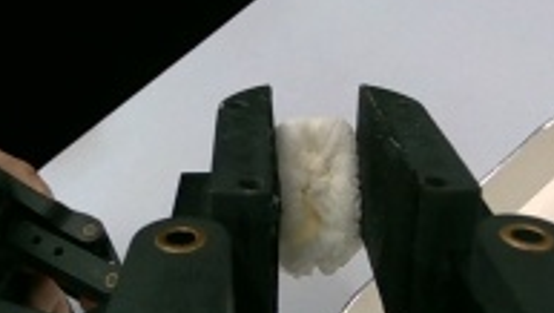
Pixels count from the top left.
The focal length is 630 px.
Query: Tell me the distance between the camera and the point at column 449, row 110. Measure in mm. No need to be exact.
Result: Around 297 mm.
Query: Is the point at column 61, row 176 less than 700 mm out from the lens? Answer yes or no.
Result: yes
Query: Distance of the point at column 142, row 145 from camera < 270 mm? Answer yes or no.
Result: no
